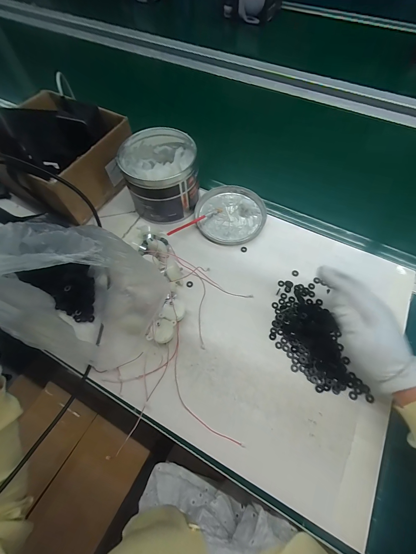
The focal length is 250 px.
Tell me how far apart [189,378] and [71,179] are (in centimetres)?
35.3

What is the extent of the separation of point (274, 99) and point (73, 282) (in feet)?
2.602

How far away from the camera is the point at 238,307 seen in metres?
0.393

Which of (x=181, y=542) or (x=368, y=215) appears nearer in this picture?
(x=181, y=542)

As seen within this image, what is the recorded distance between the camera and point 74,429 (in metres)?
0.509

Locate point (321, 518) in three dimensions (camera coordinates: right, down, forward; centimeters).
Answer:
(12.3, 26.2, 27.3)

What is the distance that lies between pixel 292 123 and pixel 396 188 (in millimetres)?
386

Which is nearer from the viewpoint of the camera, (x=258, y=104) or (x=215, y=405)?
(x=215, y=405)

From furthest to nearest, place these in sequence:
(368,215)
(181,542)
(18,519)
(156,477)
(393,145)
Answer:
(368,215)
(393,145)
(156,477)
(18,519)
(181,542)

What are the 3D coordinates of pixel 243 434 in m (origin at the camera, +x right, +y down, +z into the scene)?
(0.045, 0.196, 0.314)

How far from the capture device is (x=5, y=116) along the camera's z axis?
42.0 centimetres

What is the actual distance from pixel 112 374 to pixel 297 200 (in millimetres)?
845

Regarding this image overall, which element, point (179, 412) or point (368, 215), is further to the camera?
point (368, 215)

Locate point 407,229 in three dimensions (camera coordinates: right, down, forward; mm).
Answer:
(631, -150, 799)

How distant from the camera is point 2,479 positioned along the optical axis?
0.884 feet

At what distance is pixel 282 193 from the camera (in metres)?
0.922

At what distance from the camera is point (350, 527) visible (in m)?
0.269

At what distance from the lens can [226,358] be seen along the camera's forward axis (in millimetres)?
356

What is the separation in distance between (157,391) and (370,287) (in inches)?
14.25

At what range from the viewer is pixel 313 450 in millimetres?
305

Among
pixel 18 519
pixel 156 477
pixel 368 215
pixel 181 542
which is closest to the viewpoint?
pixel 181 542

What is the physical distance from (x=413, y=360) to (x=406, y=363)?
1.3 cm

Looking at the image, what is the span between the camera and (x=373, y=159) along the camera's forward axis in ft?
2.615
